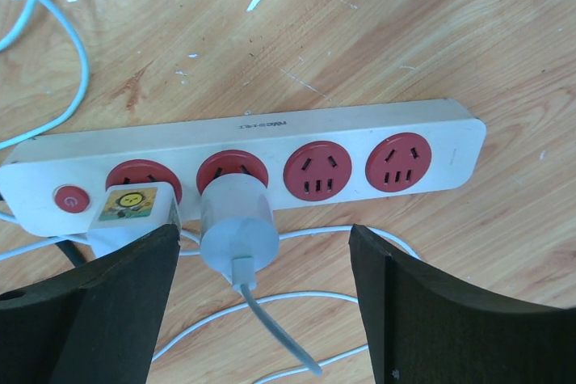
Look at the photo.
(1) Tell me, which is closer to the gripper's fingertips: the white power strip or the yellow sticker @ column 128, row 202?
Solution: The yellow sticker.
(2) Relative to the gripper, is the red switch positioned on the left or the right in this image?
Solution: Left.
